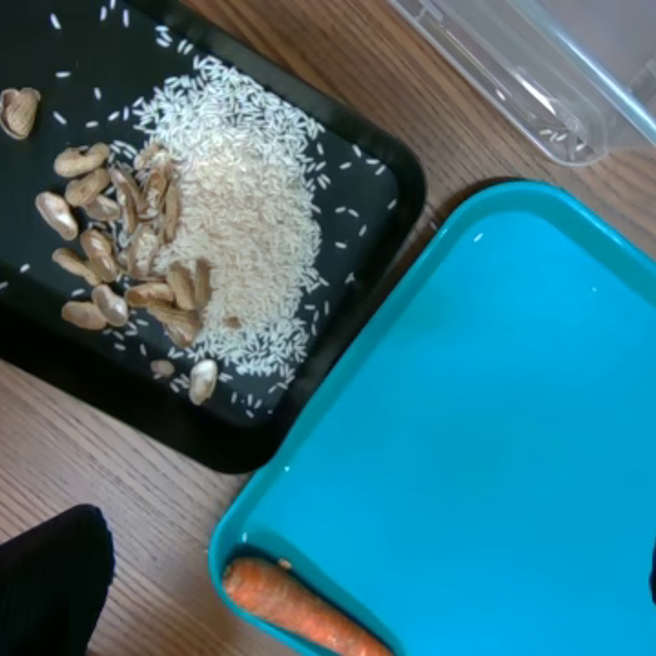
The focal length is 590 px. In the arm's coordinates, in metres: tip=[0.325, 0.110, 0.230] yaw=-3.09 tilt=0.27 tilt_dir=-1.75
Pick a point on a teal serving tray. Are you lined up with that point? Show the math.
Teal serving tray: at (547, 410)
Going straight down, the gripper lands at: (356, 309)
Gap right in the picture ≈ 0.109 m
Gap up in the picture ≈ -0.060 m
Picture right, in the arm's axes = (cos(yaw), sin(yaw)) = (cos(-3.09), sin(-3.09)) = (-0.999, -0.052)
Picture up, in the arm's axes = (-sin(yaw), cos(yaw)) = (0.052, -0.999)
Move = gap right * picture right + gap up * picture up = 0.109 * (-0.999, -0.052) + (-0.060) * (0.052, -0.999) = (-0.112, 0.054) m
New position = tip + move = (0.325, 0.110) + (-0.112, 0.054) = (0.213, 0.164) m
Distance to move = sqrt((-0.112)^2 + 0.054^2) = 0.124 m
Lined up (within 0.02 m)? 0.124 >= 0.02, so no
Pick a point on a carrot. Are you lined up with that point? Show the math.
Carrot: at (266, 593)
Going straight down, the gripper lands at: (356, 309)
Gap right in the picture ≈ -0.051 m
Gap up in the picture ≈ -0.160 m
Picture right, in the arm's axes = (cos(yaw), sin(yaw)) = (cos(-3.09), sin(-3.09)) = (-0.999, -0.052)
Picture up, in the arm's axes = (-sin(yaw), cos(yaw)) = (0.052, -0.999)
Move = gap right * picture right + gap up * picture up = -0.051 * (-0.999, -0.052) + (-0.160) * (0.052, -0.999) = (0.043, 0.162) m
New position = tip + move = (0.325, 0.110) + (0.043, 0.162) = (0.368, 0.272) m
Distance to move = sqrt(0.043^2 + 0.162^2) = 0.168 m
Lined up (within 0.02 m)? 0.168 >= 0.02, so no
